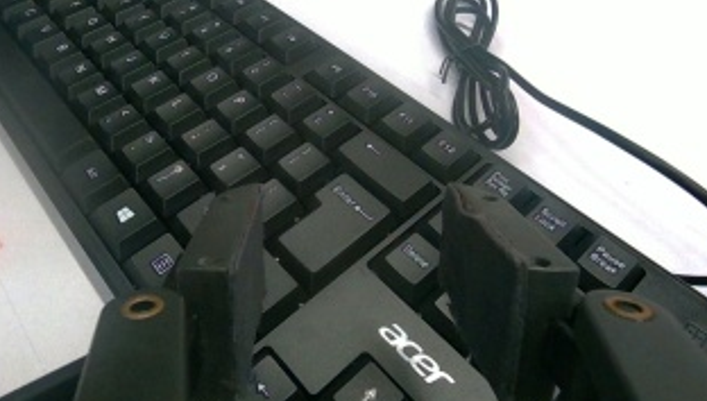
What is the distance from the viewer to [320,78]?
19.4cm

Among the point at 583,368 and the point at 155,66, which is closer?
the point at 583,368

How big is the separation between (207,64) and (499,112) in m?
0.118

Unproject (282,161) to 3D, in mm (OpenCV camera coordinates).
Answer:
(-25, -13, 166)

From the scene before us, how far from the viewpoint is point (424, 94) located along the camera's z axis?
0.228 m

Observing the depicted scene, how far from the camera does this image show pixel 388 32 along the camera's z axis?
0.255m

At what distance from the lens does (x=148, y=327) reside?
0.065 meters

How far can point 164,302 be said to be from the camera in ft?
0.231

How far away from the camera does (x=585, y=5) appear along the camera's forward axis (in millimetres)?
283

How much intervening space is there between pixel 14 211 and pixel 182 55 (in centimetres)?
8.9

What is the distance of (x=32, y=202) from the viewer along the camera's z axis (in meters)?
0.176

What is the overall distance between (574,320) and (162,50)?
0.623ft

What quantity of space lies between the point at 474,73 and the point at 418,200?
0.085m

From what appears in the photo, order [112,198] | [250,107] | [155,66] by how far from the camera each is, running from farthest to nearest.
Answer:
1. [155,66]
2. [250,107]
3. [112,198]

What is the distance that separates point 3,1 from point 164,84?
11.4 cm

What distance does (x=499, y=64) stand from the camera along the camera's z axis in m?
0.209

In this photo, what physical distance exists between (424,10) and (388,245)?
0.169 metres

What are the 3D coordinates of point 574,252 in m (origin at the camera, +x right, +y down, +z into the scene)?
(0.066, 0.016, 0.154)

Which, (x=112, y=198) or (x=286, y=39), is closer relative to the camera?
(x=112, y=198)

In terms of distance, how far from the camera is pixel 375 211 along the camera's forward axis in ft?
0.514

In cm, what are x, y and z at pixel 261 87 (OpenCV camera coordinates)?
(-3.6, -4.4, 19.0)

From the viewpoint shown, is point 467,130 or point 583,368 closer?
point 583,368

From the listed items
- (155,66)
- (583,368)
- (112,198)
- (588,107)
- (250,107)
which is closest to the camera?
(583,368)
